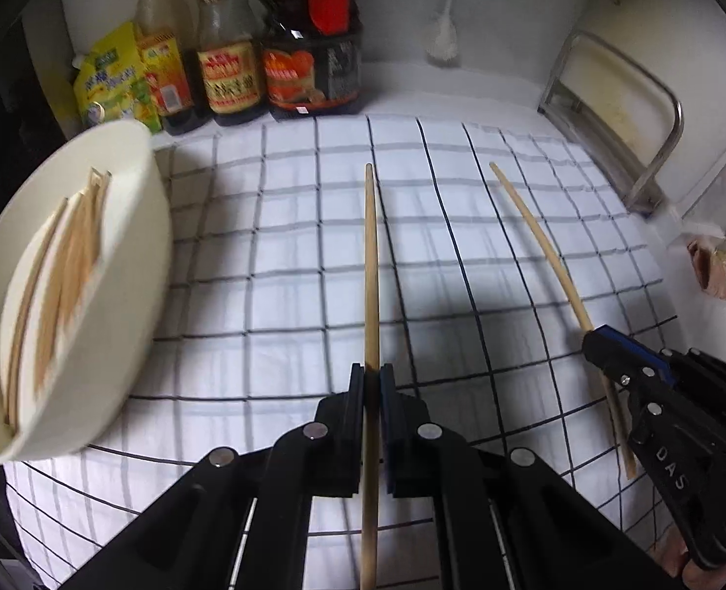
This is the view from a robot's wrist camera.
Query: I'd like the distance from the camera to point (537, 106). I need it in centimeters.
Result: The depth is 34.1 centimeters.
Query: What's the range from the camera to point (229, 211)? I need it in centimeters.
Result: About 21.3 centimeters.
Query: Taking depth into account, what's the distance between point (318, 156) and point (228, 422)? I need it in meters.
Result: I'd say 0.211 meters.
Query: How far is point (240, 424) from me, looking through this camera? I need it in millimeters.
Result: It's 145 millimeters away.
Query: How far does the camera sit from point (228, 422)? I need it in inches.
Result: It's about 5.7 inches away.
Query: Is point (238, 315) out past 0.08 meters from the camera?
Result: yes
